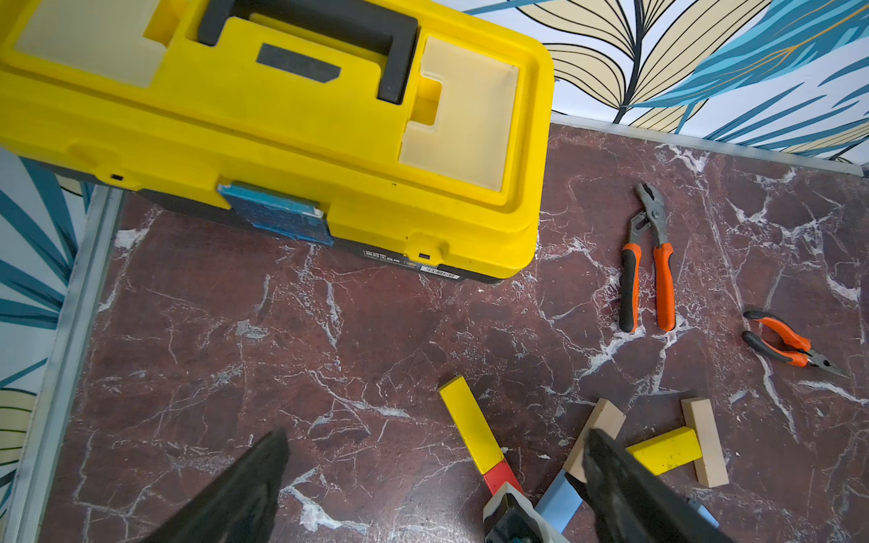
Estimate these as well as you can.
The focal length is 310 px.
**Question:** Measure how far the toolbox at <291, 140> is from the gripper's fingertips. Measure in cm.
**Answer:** 17.1 cm

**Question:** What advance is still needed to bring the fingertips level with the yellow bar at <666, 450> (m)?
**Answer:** 0.166 m

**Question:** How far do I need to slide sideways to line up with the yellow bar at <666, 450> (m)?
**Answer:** right by 0.273 m

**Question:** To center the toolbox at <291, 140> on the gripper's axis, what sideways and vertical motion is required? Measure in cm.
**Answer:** left by 8.4 cm / up by 7.1 cm

